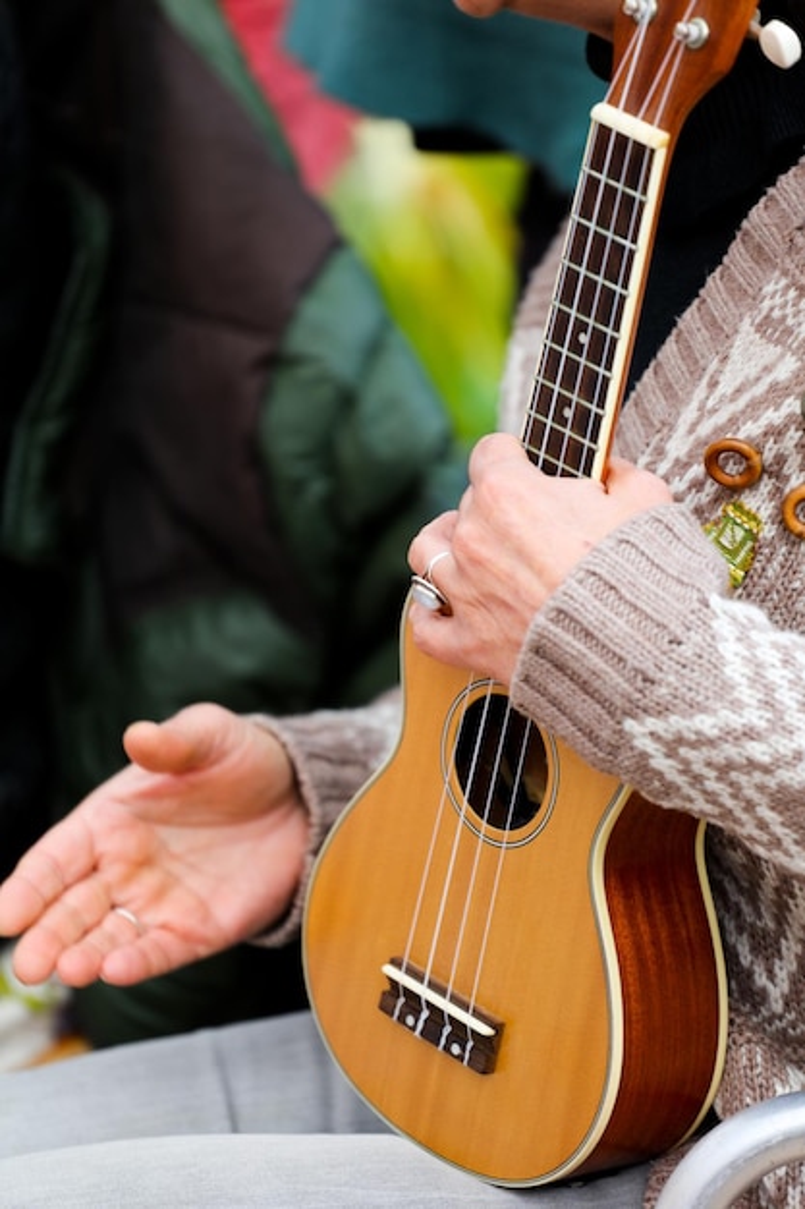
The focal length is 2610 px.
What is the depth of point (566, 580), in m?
0.905
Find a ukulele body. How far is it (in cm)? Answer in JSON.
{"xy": [514, 951], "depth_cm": 97.9}
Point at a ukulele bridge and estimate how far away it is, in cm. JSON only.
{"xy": [441, 1016], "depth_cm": 100.0}
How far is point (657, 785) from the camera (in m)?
0.902
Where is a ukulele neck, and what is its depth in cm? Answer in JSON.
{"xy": [597, 296], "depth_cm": 95.9}
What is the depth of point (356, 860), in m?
1.054
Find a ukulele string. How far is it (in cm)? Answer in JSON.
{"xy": [489, 694], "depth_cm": 99.4}
